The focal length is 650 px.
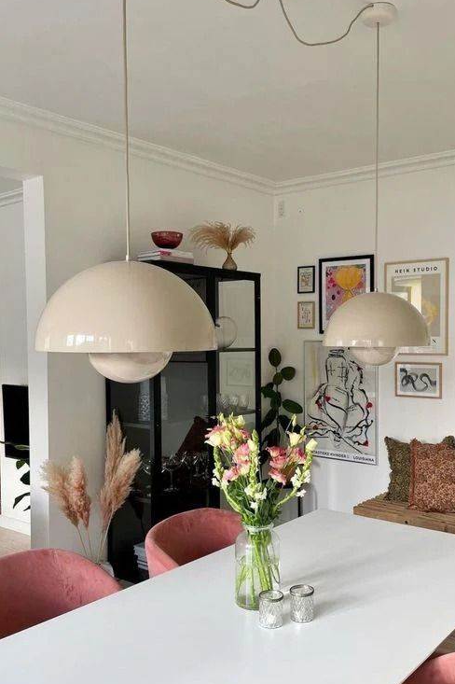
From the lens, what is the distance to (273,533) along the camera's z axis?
1959mm

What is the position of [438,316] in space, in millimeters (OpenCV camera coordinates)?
(1339, -159, 4130)

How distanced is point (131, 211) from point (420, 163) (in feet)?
6.05

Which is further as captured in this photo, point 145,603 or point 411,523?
point 411,523

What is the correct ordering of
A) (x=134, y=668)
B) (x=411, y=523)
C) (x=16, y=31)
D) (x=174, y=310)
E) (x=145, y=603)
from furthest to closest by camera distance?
(x=411, y=523), (x=16, y=31), (x=145, y=603), (x=134, y=668), (x=174, y=310)

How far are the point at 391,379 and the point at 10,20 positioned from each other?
10.1 feet

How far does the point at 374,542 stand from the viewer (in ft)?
8.31

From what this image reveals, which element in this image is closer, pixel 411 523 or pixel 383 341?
pixel 383 341

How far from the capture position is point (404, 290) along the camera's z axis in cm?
426

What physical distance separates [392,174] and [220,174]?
1143 millimetres

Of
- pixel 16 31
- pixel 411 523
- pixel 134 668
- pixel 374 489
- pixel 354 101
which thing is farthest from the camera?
pixel 374 489

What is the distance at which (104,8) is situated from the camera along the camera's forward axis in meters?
2.22

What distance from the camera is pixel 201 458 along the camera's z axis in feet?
12.8

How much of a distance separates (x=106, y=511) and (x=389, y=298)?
2026 millimetres

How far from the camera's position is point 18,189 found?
4.65 metres

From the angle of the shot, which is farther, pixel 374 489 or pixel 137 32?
pixel 374 489

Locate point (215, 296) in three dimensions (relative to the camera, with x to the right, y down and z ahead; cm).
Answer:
(-7, -28, 397)

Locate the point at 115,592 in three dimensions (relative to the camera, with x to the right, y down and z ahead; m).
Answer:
(-0.37, 0.81, 2.11)

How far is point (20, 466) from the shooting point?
4345 mm

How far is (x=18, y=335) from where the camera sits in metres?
5.03

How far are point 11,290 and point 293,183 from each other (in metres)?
2.29

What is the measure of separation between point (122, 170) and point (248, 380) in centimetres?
155

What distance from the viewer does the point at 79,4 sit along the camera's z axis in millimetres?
2196
